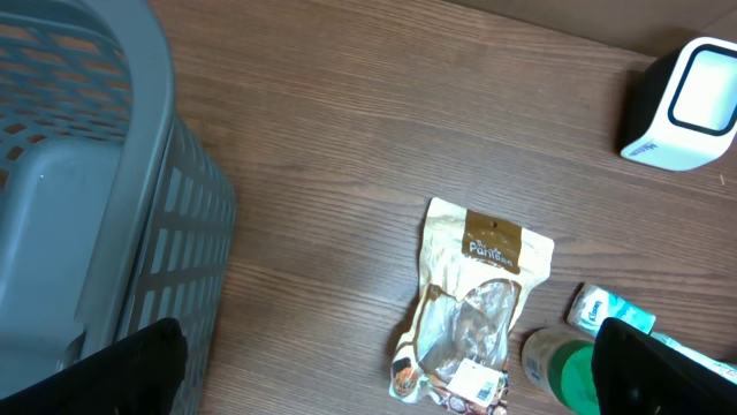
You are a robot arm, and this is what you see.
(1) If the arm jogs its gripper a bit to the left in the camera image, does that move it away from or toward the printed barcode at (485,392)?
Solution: away from
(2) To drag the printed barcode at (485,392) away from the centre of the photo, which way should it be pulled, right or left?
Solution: right
